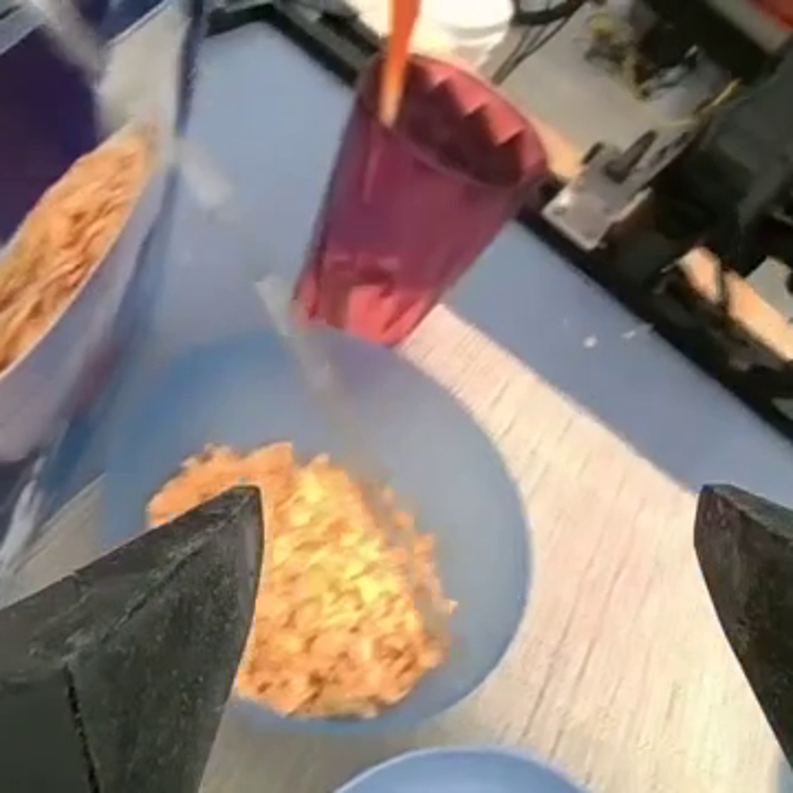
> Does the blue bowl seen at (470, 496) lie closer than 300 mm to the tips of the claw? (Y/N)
Y.
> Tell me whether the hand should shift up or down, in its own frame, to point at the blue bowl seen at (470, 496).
Down.
